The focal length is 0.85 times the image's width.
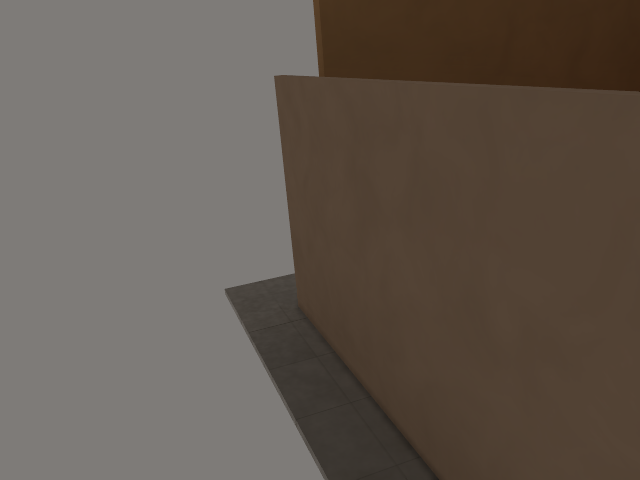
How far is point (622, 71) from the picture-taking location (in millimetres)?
4178

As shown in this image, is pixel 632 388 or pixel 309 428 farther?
pixel 309 428

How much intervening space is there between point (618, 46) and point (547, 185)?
3468 mm

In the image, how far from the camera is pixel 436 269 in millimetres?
1962

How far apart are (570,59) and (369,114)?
8.252ft

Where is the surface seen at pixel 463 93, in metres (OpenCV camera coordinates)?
(0.426, -0.434, 1.613)

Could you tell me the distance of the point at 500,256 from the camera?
159.7cm

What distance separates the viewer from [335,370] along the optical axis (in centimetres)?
311.0

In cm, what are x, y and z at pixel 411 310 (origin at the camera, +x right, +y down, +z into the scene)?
(37.3, 28.7, 221.6)

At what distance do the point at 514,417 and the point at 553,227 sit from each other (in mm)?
662

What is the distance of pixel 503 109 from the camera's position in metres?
1.462

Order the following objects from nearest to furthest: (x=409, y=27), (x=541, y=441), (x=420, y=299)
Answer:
(x=541, y=441) < (x=420, y=299) < (x=409, y=27)

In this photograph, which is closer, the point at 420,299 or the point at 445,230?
the point at 445,230

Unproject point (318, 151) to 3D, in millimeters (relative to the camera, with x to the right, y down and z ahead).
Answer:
(-8, -471, 2894)

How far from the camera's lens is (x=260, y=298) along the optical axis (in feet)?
13.464

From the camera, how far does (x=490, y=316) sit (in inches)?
67.05

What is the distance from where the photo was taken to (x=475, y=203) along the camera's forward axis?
1.663m

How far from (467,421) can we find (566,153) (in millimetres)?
1096

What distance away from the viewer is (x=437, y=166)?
182.4cm

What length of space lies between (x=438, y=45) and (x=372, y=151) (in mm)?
1677

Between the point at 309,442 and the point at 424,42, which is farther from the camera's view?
the point at 424,42

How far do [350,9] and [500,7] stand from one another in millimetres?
1099

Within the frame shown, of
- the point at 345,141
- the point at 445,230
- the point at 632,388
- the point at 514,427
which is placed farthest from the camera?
the point at 345,141
